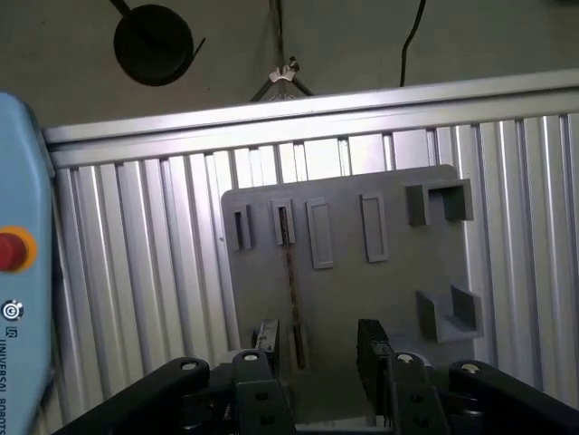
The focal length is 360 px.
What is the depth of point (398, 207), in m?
0.31
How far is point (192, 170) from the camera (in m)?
0.31
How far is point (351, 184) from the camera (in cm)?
30.8
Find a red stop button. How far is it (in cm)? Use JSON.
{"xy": [13, 246], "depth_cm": 26.6}
